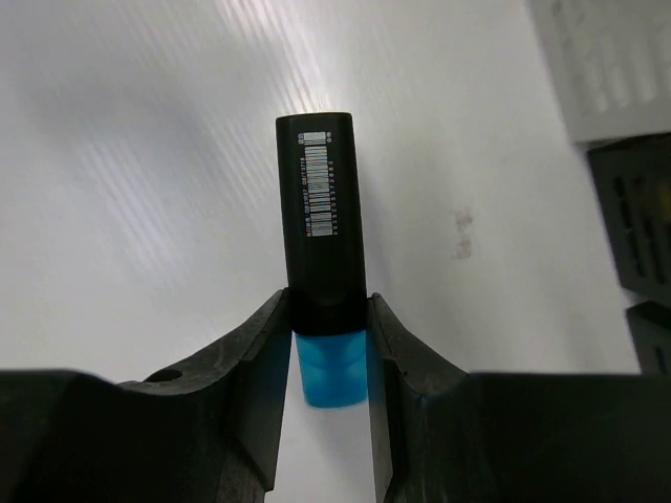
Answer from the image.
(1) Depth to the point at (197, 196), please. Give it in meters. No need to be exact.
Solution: The point at (197, 196) sits about 0.21 meters away.
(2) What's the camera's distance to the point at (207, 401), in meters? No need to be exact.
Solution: About 0.06 meters from the camera.
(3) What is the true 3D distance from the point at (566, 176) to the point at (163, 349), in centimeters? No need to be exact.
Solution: It comes to 23 centimeters.
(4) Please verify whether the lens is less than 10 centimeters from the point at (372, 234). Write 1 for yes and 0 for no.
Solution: 0
